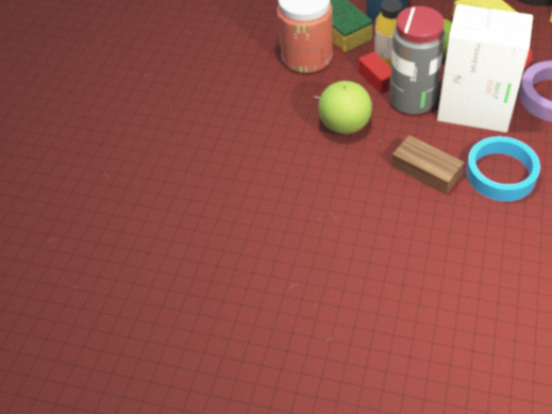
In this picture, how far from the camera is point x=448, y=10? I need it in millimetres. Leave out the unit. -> 1141
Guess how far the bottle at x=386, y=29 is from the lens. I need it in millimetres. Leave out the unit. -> 1015
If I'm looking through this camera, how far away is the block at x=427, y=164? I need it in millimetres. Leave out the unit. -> 908
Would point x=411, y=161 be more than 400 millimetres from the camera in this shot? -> Yes.
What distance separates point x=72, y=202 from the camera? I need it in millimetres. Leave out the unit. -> 946
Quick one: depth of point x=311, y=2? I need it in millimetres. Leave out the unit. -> 993
